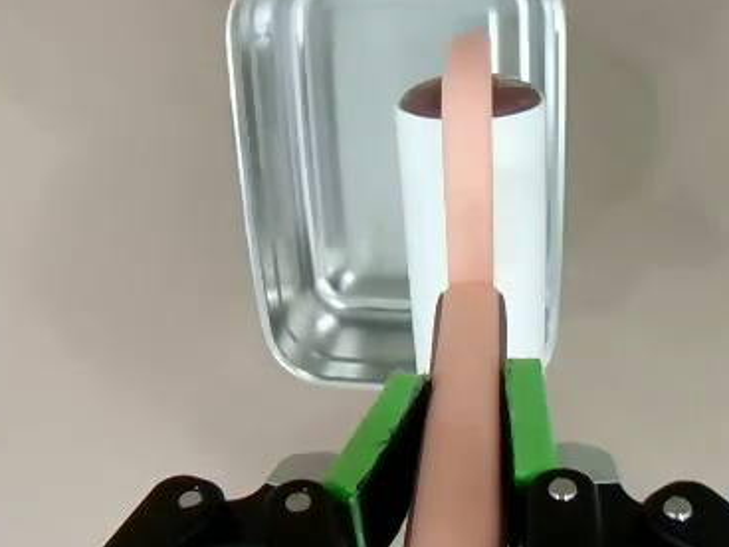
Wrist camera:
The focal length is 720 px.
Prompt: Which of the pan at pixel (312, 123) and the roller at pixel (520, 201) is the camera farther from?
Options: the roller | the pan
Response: the pan

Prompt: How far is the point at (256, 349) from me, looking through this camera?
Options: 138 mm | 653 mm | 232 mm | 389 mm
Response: 389 mm

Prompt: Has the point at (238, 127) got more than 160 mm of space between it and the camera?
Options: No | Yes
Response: Yes

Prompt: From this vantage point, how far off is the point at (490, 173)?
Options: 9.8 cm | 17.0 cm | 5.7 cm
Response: 17.0 cm

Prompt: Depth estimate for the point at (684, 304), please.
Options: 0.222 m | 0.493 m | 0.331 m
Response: 0.331 m

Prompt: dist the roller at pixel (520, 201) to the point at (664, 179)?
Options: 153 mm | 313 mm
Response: 153 mm

